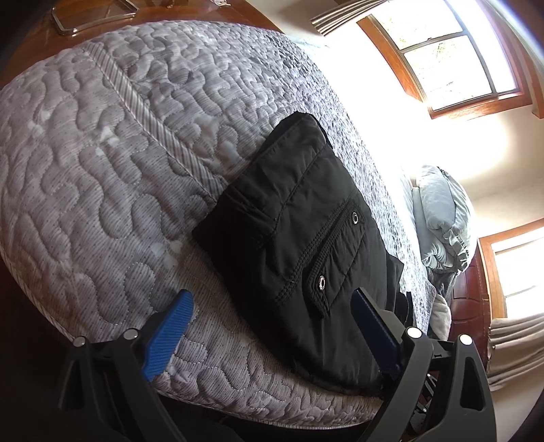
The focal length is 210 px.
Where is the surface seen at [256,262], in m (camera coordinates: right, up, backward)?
(-0.009, -0.018, -0.121)

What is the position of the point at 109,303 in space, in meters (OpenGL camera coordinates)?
(-0.089, -0.040, -0.083)

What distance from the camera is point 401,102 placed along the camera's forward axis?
140.6cm

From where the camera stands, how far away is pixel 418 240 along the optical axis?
1078mm

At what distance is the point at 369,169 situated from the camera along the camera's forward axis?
522 millimetres

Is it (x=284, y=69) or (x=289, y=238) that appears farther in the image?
(x=284, y=69)

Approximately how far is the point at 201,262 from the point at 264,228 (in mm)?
50

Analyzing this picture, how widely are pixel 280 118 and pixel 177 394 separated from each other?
28.3 cm

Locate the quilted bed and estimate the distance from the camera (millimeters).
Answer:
(102, 169), 92 millimeters

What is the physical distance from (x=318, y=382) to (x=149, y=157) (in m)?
0.246

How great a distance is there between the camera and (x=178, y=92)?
136mm

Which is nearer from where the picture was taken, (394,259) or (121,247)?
(121,247)

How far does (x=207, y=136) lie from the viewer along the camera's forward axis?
0.493ft

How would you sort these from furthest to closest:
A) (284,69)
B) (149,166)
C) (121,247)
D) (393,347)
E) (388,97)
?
(388,97), (284,69), (149,166), (121,247), (393,347)

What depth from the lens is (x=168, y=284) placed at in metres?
0.111

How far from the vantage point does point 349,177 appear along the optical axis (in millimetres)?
204

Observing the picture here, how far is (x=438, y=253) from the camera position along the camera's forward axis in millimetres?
1020

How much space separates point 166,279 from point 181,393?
0.079 m
